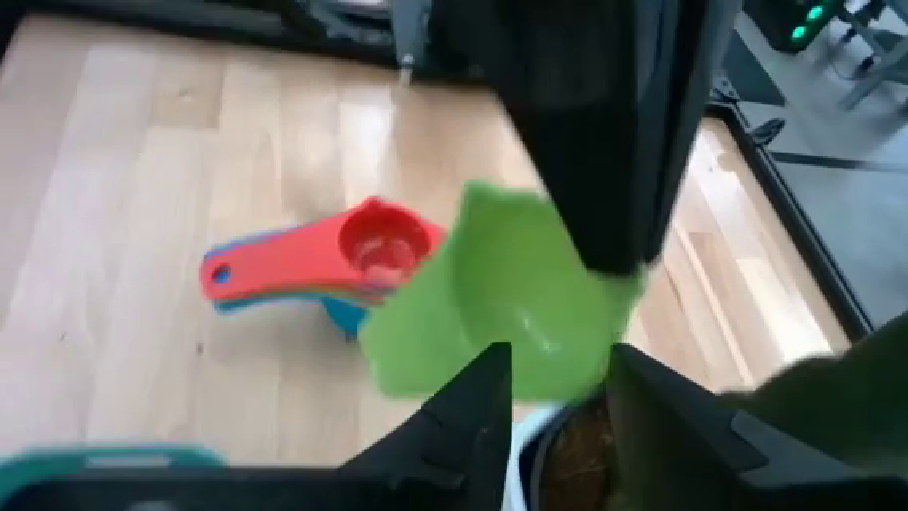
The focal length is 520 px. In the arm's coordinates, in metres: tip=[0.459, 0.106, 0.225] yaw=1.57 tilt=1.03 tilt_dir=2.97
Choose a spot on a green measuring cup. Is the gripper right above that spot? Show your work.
Green measuring cup: at (498, 296)
Where the gripper would land: (536, 401)
Offset right in the image: about -0.012 m
Offset up in the image: about 0.022 m
Image right, in the arm's axes = (cos(yaw), sin(yaw)) = (cos(1.57), sin(1.57)) = (0.001, 1.000)
Image up, in the arm's axes = (-sin(yaw), cos(yaw)) = (-1.000, 0.001)
Move = offset right * image right + offset up * image up = -0.012 * (0.001, 1.000) + 0.022 * (-1.000, 0.001) = (-0.022, -0.012) m
Target = tip + move = (0.459, 0.106) + (-0.022, -0.012) = (0.437, 0.094) m
Length of the move = sqrt((-0.022)^2 + (-0.012)^2) = 0.025 m
Lined up (within 0.02 m)? 0.025 >= 0.02, so no
